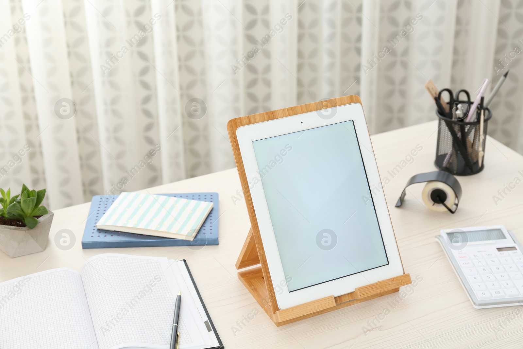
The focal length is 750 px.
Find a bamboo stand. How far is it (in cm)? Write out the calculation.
Position in the image: (257, 249)
Opposite edges: (258, 114), (310, 316)
Apparent span = sqrt((310 - 258)^2 + (316 - 114)^2) = 209 px
Physical span: about 26.7 cm
Depth = focal length * physical span / apparent span = 750 * 26.7 / 209 = 95.8 cm
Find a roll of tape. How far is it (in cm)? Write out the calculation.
Position in the image: (436, 191)
Opposite edges: (405, 185), (461, 195)
Apparent span = sqrt((461 - 405)^2 + (195 - 185)^2) = 57 px
Physical span: about 8.4 cm
Depth = focal length * physical span / apparent span = 750 * 8.4 / 57 = 110.5 cm
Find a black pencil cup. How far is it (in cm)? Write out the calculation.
Position in the image: (461, 145)
Opposite edges: (456, 175), (464, 102)
Apparent span = sqrt((464 - 456)^2 + (175 - 102)^2) = 73 px
Physical span: about 11.7 cm
Depth = focal length * physical span / apparent span = 750 * 11.7 / 73 = 120.2 cm
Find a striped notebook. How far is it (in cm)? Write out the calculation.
Position in the image: (156, 215)
Opposite edges: (103, 214), (206, 217)
Apparent span = sqrt((206 - 103)^2 + (217 - 214)^2) = 103 px
Physical span: about 15.1 cm
Depth = focal length * physical span / apparent span = 750 * 15.1 / 103 = 110.0 cm
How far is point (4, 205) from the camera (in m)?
1.031
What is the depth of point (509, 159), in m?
1.257
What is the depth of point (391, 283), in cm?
96.7
